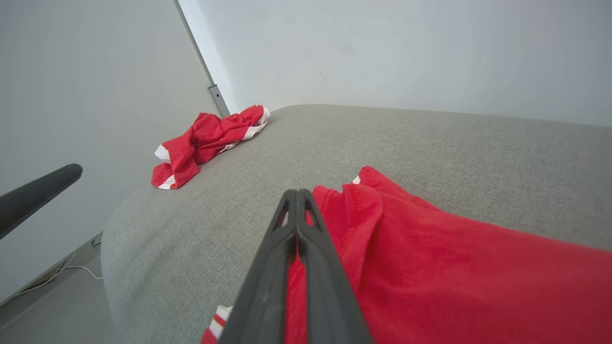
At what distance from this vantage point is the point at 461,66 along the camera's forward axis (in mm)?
418

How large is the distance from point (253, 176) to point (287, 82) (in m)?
0.552

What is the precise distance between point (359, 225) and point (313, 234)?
70 mm

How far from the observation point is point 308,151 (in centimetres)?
31.6

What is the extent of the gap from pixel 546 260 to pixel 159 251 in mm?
323

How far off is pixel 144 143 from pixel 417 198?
1.012 m

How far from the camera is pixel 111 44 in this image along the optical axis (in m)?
0.755

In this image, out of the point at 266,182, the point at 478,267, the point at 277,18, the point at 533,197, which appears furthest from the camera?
the point at 277,18

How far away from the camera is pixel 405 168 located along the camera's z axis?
0.759ft

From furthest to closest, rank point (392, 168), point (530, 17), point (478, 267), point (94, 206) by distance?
point (94, 206) → point (530, 17) → point (392, 168) → point (478, 267)

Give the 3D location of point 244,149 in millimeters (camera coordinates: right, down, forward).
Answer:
(-100, -35, 389)

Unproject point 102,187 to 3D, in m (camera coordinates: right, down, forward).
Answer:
(-0.730, 0.059, 0.824)

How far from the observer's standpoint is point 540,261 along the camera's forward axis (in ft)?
0.364

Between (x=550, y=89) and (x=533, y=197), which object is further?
(x=550, y=89)

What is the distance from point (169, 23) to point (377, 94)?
0.830m

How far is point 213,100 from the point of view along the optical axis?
104.5 centimetres

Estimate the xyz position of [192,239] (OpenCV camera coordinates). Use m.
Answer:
(-0.120, 0.073, 0.251)

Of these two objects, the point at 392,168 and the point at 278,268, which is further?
the point at 392,168

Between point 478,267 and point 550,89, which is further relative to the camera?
point 550,89

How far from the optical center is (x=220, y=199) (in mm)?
287

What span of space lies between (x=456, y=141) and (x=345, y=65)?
1.356 ft

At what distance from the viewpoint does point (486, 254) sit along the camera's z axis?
0.381 ft

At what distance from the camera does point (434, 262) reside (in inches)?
4.64
